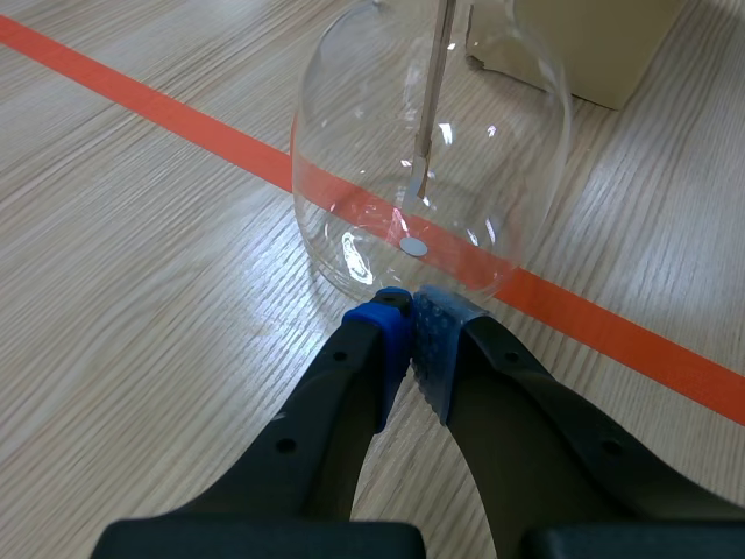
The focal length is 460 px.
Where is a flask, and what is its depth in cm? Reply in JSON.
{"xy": [512, 175], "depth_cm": 22.3}
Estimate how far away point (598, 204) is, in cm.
21.8
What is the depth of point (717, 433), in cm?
16.0
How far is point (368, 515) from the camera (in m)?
0.144
